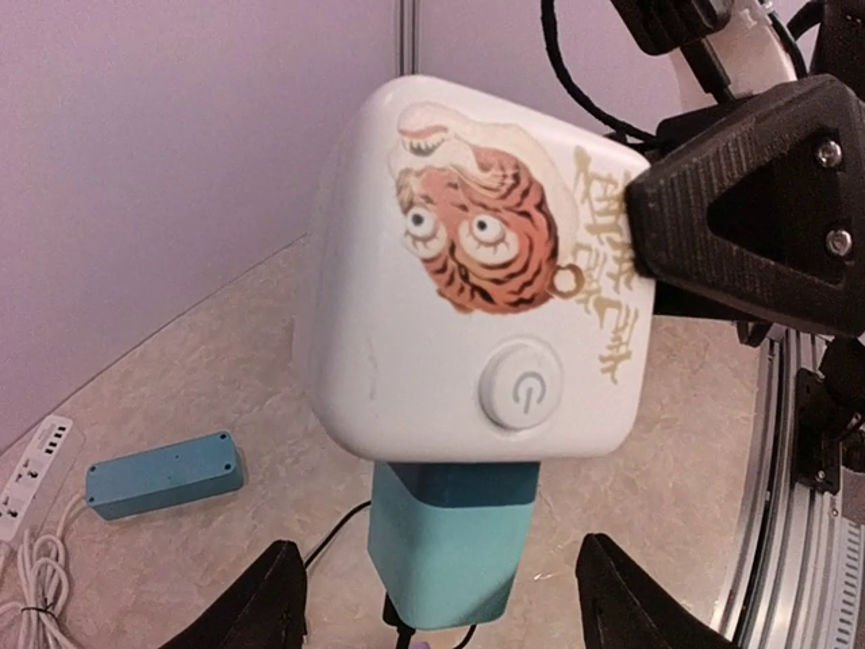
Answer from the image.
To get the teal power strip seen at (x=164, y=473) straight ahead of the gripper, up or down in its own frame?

Down.

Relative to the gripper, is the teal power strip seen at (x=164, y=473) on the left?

Yes.

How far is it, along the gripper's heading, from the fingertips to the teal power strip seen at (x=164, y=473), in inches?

8.5 in.

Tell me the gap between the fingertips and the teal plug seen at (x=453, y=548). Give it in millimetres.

12 mm.

